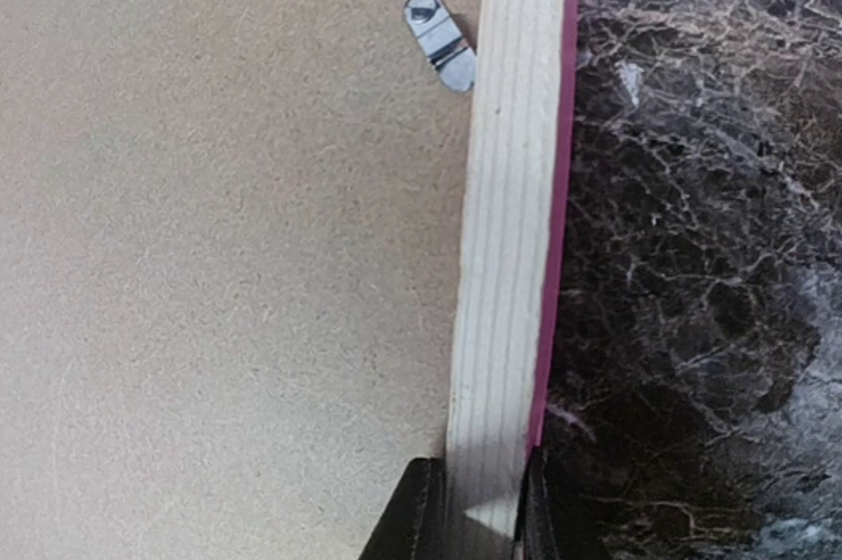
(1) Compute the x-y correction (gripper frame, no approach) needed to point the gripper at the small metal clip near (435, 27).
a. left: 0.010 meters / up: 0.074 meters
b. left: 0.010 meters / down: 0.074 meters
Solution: a
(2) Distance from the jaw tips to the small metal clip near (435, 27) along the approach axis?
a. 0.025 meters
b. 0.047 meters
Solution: b
